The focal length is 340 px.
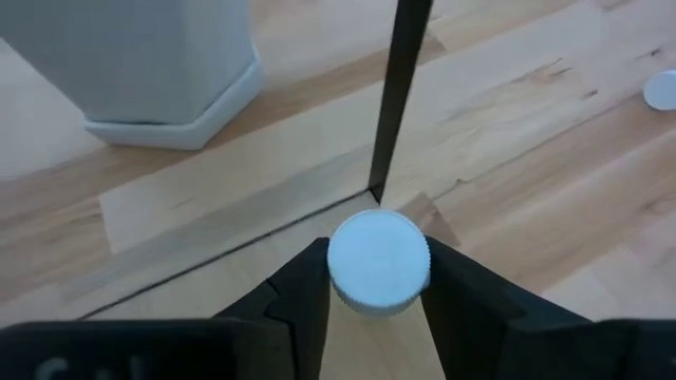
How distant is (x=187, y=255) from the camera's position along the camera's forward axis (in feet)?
0.65

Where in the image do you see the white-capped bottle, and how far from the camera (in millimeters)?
[378,262], 88 millimeters

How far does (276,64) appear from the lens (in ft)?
0.86

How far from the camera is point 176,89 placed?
0.619 feet

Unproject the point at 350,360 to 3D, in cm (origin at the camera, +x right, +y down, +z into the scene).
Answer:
(0.4, 8.6, 17.6)

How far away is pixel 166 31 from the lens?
15.7 cm

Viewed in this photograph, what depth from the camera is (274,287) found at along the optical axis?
71mm

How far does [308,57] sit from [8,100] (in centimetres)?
22.0

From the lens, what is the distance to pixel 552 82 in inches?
10.20

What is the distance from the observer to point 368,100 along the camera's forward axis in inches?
9.83

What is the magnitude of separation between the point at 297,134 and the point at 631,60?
0.27 m

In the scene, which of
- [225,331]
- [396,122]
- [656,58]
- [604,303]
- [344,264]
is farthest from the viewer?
[656,58]

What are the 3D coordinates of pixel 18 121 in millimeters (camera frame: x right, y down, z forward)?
(-227, -50, 238)

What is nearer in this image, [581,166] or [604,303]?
[604,303]

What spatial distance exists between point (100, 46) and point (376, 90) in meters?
0.17

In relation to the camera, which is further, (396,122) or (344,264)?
(396,122)

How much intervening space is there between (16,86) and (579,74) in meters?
0.43

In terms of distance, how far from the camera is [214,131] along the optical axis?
230 mm
